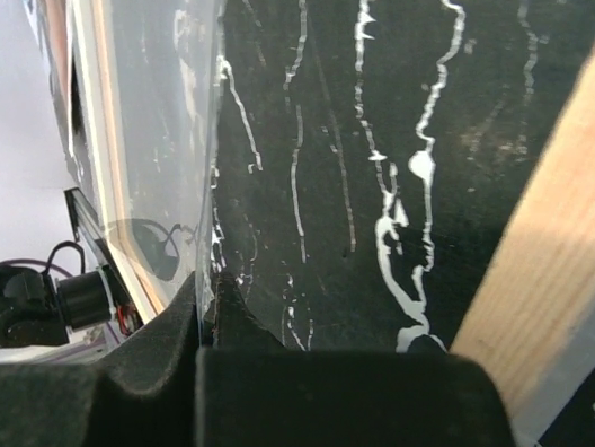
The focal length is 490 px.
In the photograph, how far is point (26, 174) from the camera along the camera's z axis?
2.379 ft

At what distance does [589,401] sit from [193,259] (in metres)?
0.22

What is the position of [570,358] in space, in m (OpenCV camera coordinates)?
(0.047, 0.023, 0.090)

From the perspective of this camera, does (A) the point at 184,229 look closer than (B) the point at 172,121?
No

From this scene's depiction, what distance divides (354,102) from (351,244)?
1.64 inches

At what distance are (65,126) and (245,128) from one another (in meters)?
0.52

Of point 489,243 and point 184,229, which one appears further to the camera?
point 184,229

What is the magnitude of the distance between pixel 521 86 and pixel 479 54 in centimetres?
1.1

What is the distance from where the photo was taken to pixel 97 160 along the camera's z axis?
365 mm

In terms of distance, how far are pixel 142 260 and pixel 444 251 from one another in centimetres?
30.9

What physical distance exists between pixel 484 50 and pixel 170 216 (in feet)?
0.77

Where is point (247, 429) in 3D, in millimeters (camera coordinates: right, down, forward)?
(-3, 13, 30)

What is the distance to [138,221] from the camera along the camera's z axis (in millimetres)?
375

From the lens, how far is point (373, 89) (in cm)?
12.5

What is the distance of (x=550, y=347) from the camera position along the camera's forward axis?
8.9 cm

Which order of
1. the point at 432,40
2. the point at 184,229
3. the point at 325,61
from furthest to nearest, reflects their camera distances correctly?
the point at 184,229
the point at 325,61
the point at 432,40

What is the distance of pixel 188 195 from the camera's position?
0.26 metres

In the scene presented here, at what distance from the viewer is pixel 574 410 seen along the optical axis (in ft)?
0.33

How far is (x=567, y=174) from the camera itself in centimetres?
7.8

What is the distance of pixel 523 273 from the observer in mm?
89

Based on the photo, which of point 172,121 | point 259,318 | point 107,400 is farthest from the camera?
point 172,121

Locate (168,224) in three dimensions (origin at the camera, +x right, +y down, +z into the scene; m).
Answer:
(-0.084, 0.000, 0.309)
